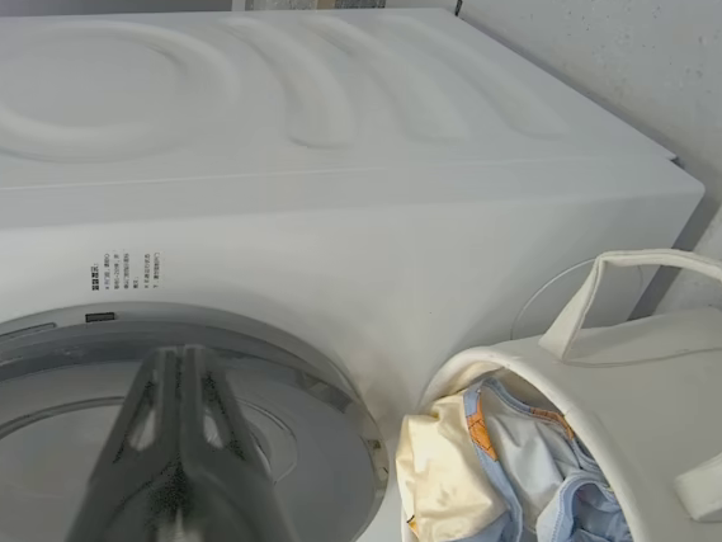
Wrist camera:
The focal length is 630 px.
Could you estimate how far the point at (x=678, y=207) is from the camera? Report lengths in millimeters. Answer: ~546 mm
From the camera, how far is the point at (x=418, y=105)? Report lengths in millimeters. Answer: ~582 mm
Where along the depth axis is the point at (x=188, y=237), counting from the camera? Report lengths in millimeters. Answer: ~392 mm
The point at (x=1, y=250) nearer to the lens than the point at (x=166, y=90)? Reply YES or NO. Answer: YES
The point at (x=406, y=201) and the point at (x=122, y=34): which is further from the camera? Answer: the point at (x=122, y=34)
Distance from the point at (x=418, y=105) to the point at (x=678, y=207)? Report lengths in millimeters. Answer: ~211 mm
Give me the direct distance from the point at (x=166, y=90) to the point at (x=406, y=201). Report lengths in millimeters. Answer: ~238 mm
